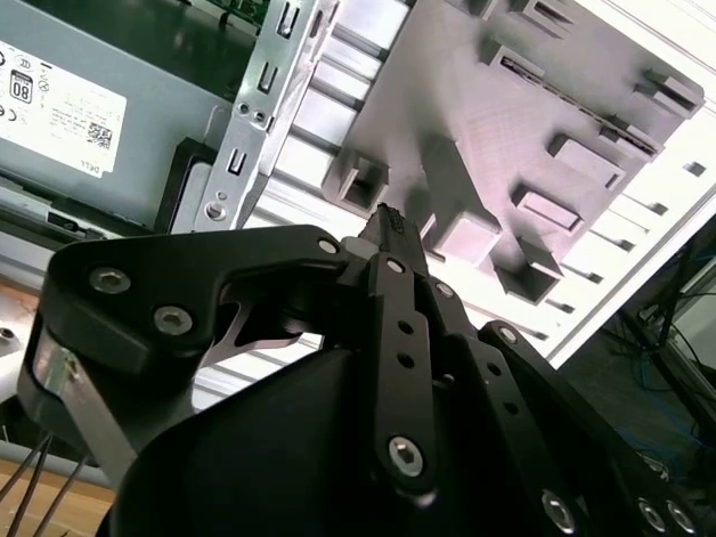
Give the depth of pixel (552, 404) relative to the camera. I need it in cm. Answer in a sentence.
The picture puts pixel (552, 404) at a depth of 10.1 centimeters.
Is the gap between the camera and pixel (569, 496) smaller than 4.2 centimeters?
no
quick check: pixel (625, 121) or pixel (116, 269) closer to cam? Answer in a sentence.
When pixel (625, 121) and pixel (116, 269) are compared by distance to the camera, the closer is pixel (116, 269).
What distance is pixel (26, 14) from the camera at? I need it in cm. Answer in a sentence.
Along the camera's viewing axis, pixel (26, 14) is 17.5 centimeters out.
